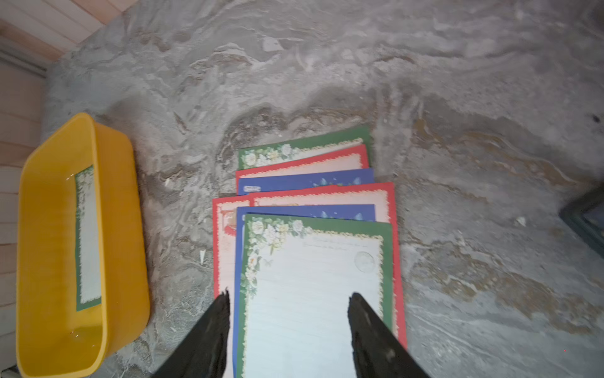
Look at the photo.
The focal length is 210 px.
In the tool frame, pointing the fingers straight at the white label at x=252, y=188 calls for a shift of 5 cm to the left and 4 cm down.
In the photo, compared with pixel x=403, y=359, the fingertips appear higher.
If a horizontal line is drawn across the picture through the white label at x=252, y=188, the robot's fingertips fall below it.
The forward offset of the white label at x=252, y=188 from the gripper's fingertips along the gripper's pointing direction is 19 cm.
